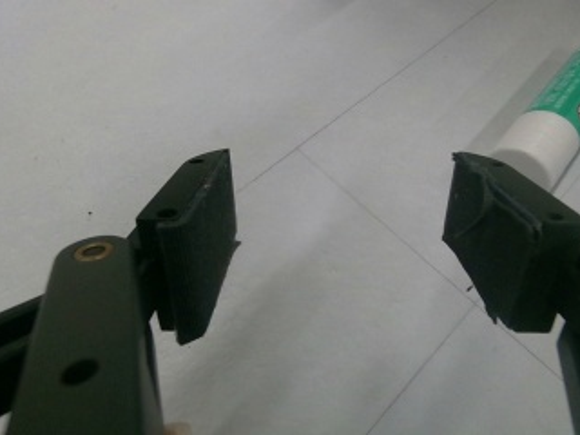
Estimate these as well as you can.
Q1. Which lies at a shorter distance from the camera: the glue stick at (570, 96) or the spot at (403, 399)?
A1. The spot at (403, 399) is in front.

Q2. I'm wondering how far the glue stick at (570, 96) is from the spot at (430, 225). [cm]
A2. Close to 7.4 cm.

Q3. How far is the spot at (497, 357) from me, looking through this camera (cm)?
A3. Roughly 12.4 cm from the viewpoint.

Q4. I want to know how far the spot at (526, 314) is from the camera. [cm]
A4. It's about 7.9 cm away.

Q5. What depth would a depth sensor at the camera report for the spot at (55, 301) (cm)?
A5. Around 6.4 cm.

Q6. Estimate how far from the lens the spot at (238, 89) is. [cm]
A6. It's roughly 18.2 cm from the lens.

